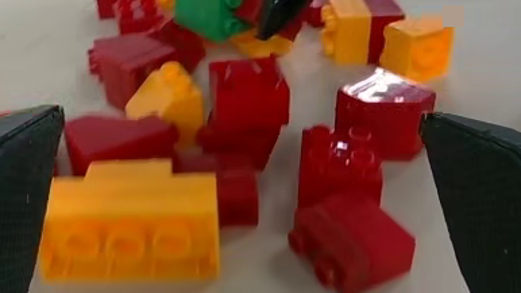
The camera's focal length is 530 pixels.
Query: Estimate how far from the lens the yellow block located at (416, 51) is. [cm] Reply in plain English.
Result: Measured from the camera, the yellow block located at (416, 51) is 25 cm away.
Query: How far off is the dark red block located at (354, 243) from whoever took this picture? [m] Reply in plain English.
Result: The dark red block located at (354, 243) appears at a camera distance of 0.16 m.
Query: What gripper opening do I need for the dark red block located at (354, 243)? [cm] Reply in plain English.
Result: The dark red block located at (354, 243) has a width of 3 cm.
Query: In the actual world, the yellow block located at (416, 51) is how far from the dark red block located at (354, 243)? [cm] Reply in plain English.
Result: The dark red block located at (354, 243) lies at a distance from the yellow block located at (416, 51) of about 12 cm.
